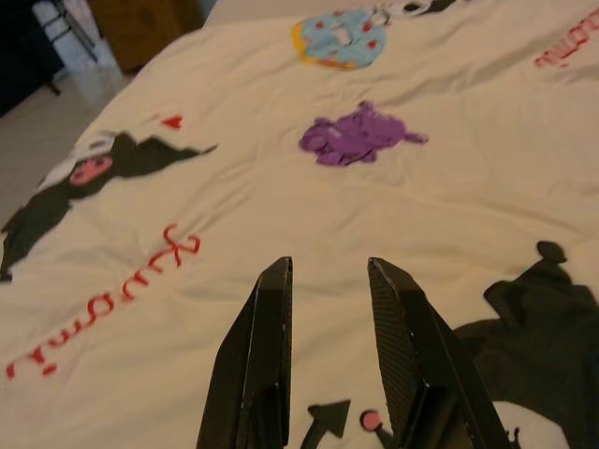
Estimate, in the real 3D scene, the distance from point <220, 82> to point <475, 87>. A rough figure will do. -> 11 inches
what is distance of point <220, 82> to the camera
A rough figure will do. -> 18 inches
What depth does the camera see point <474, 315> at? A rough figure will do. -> 9 inches
